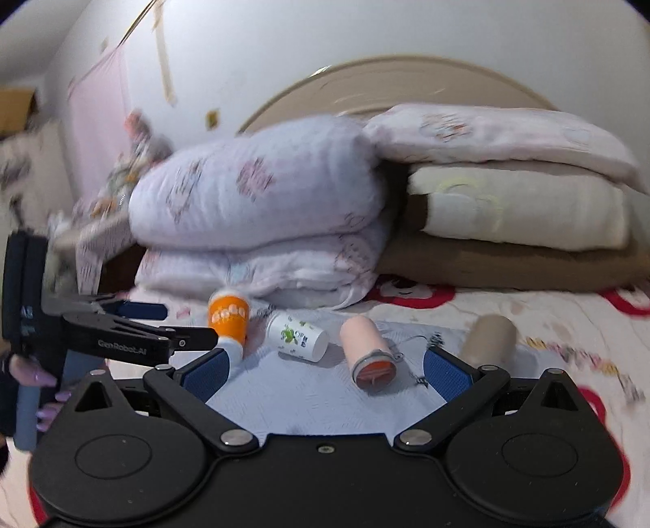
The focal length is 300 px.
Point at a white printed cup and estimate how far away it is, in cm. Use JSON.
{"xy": [296, 338], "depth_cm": 44.8}
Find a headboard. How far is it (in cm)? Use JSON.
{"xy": [364, 87], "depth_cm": 82.1}
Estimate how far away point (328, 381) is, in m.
0.428
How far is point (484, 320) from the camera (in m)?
0.384
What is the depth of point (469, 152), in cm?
48.1
